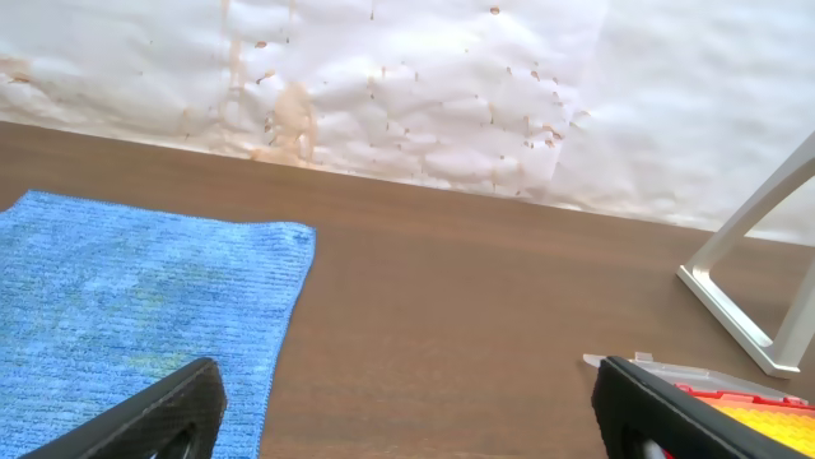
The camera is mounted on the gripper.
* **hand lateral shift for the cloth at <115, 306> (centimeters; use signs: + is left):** 23
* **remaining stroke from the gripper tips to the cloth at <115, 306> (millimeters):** 173
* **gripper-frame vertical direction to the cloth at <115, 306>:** down
